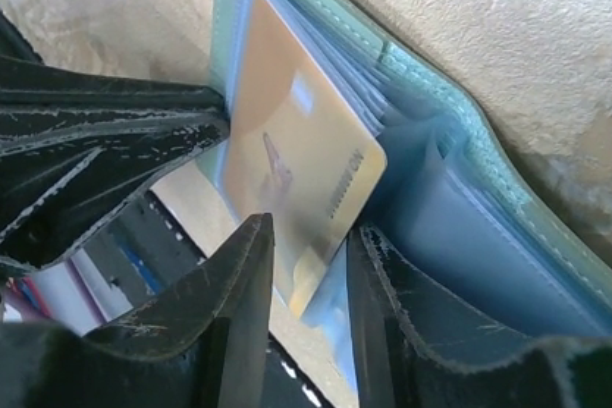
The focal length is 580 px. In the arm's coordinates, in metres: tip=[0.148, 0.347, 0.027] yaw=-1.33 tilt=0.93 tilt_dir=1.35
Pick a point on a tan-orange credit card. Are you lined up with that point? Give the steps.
Tan-orange credit card: at (304, 162)
Spot straight below the gripper: (306, 226)
Offset right in the image ≈ -0.001 m
Offset up in the image ≈ 0.019 m
Image right, in the arm's axes = (cos(yaw), sin(yaw)) = (cos(-1.33), sin(-1.33)) = (0.238, -0.971)
Image up, in the arm's axes = (-sin(yaw), cos(yaw)) = (0.971, 0.238)
Move = offset right · image right + offset up · image up = -0.001 · (0.238, -0.971) + 0.019 · (0.971, 0.238) = (0.018, 0.005) m
Target = tip + move = (0.148, 0.347) + (0.018, 0.005) = (0.166, 0.352) m
Length of the move = √(0.018² + 0.005²) = 0.019 m
Lined up (within 0.02 m)? 0.019 < 0.02, so yes
